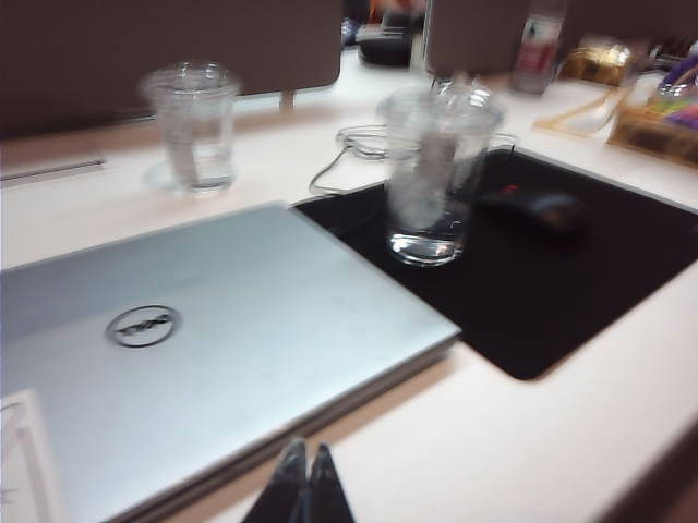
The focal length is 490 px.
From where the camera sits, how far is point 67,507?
0.678ft

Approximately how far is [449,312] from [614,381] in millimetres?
113

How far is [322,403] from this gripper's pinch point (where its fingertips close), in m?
0.172

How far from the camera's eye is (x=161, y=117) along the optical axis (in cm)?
47.0

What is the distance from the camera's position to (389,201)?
40.7cm

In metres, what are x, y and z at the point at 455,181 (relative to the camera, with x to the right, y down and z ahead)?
(0.073, -0.061, 0.370)

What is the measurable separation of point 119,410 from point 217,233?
0.185 metres

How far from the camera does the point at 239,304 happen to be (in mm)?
329

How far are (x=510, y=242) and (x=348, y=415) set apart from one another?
9.87 inches

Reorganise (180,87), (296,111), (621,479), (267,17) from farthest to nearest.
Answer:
(296,111)
(267,17)
(180,87)
(621,479)

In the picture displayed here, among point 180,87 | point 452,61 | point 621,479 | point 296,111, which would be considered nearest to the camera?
point 621,479

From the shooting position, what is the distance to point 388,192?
1.321 feet

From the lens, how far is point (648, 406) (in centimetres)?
29.5

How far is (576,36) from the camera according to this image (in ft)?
3.810

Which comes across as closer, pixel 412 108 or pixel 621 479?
pixel 621 479

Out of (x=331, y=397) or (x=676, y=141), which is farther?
(x=676, y=141)

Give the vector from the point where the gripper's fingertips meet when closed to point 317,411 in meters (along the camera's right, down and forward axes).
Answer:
(-0.012, 0.040, 0.165)

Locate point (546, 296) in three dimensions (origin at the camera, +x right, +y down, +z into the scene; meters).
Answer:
(0.146, 0.026, 0.383)

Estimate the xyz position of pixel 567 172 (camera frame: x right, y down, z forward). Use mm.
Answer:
(256, -111, 609)

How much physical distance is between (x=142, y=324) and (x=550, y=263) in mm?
322

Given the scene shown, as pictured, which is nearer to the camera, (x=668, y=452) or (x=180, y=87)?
(x=668, y=452)

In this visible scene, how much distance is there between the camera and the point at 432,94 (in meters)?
0.400

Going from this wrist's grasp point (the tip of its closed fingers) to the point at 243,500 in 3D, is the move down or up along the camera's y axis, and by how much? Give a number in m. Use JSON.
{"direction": "down", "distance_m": 0.074}

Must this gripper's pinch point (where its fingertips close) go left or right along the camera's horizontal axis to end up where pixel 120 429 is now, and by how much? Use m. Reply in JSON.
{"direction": "left", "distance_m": 0.106}

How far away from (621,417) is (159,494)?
0.814 feet

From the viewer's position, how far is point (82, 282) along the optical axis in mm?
341

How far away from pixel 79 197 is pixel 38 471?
346mm
